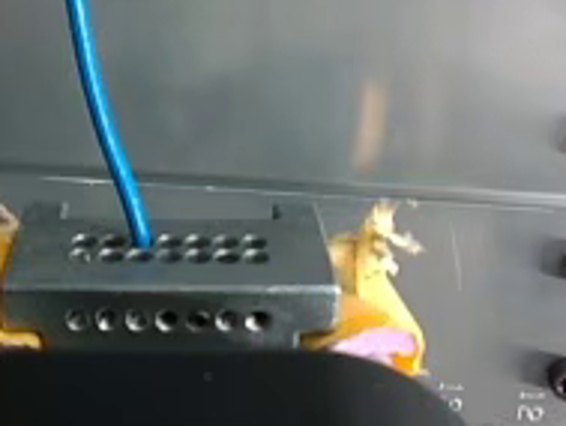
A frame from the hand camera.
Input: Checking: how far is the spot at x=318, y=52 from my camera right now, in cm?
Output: about 22.2 centimetres
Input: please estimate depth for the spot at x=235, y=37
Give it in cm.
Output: about 22.2 centimetres
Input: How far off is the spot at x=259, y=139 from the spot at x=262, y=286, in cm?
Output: about 11.9 centimetres
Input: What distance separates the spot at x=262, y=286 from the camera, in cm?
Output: about 11.3 centimetres
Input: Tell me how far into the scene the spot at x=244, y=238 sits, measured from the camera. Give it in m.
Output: about 0.124 metres
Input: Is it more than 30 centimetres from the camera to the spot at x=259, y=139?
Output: no
